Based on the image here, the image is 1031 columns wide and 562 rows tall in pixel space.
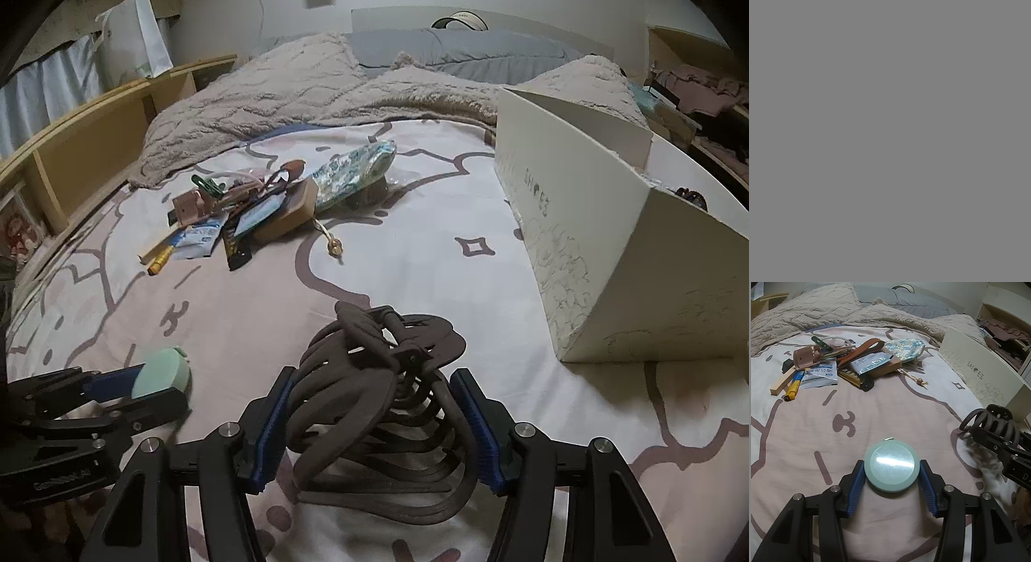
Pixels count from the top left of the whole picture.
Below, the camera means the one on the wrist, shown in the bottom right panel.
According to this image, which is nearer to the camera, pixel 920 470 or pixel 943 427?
pixel 920 470

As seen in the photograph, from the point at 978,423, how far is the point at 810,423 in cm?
20.2

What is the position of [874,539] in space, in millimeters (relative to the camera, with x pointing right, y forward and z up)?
(-13, 75, -93)

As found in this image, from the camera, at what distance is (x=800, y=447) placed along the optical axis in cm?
11.5

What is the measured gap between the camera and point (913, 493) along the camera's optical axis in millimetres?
108

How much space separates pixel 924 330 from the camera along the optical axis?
0.420m

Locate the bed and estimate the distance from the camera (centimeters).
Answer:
(784,437), 11.6 centimeters

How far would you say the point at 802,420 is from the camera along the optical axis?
5.45 inches

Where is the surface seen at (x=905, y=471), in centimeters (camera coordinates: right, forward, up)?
(1.2, 10.4, -4.1)

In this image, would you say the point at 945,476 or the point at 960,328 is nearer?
the point at 945,476

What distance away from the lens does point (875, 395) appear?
191mm

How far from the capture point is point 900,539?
3.06 inches

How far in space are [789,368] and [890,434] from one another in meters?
0.236

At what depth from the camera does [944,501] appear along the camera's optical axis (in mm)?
65

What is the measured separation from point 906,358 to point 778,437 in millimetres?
255

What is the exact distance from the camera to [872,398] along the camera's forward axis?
0.186 meters

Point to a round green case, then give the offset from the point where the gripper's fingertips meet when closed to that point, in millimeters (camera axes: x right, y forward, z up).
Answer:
(891, 469), offset (1, -23, 4)

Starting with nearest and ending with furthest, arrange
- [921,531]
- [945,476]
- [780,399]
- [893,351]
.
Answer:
1. [921,531]
2. [945,476]
3. [780,399]
4. [893,351]

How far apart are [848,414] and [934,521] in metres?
0.151
